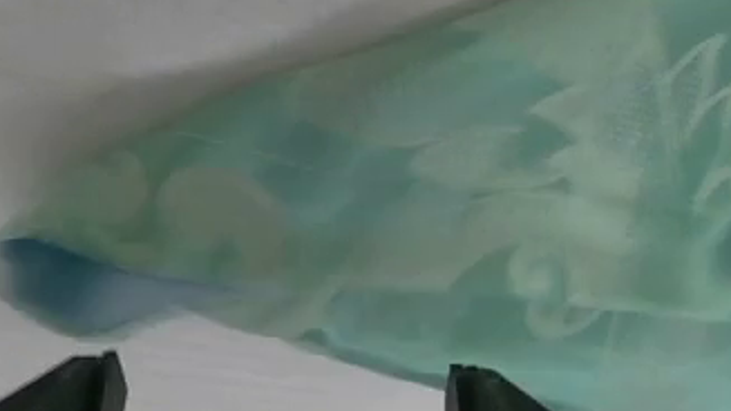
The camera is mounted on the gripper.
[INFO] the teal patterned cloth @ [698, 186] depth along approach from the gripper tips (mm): 90
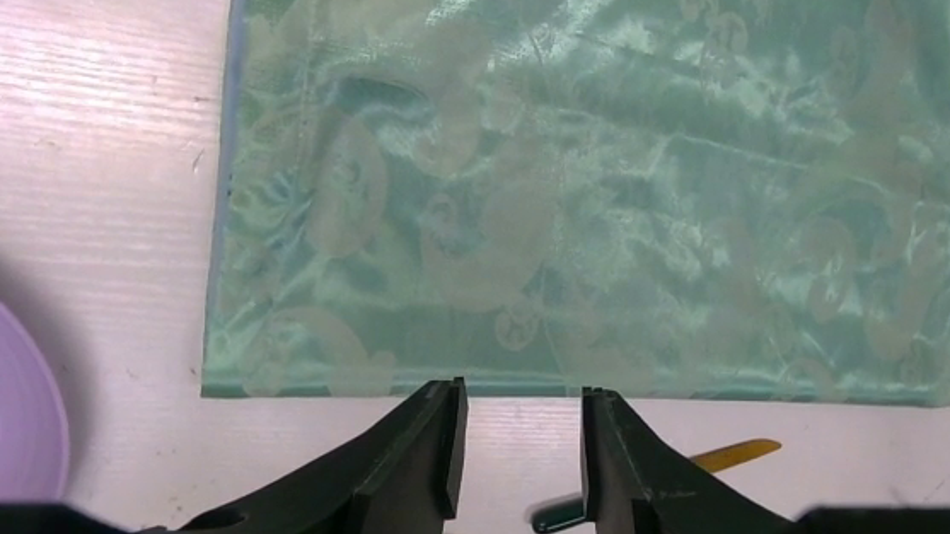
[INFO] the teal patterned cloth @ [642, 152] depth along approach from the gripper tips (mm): 227
